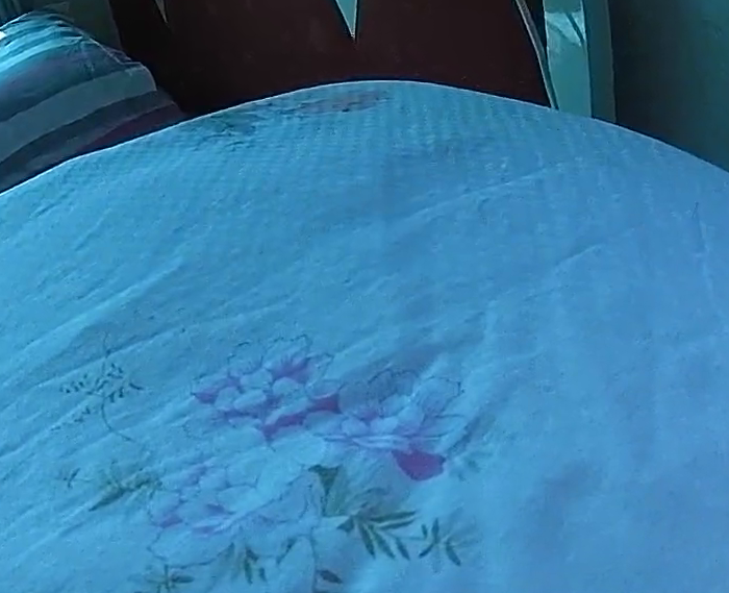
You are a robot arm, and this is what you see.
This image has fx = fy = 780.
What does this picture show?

It shows a bed with a pale floral cover, a striped pillow at the upper left and a dark reddish-brown panel behind it.

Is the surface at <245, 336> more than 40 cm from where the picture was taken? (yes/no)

no

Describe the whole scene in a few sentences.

A bed is covered with a pale sheet printed with pink and purple flowers and green leaves, and the whole view has a bluish tint. A striped pillow or cushion lies at the upper left. Behind the bed is a dark reddish-brown panel that looks like a headboard, with lighter trim.

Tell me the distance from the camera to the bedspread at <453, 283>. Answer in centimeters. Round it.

29 cm

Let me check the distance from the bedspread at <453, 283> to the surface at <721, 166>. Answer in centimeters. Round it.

51 cm

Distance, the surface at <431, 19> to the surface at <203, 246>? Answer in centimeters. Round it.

62 cm

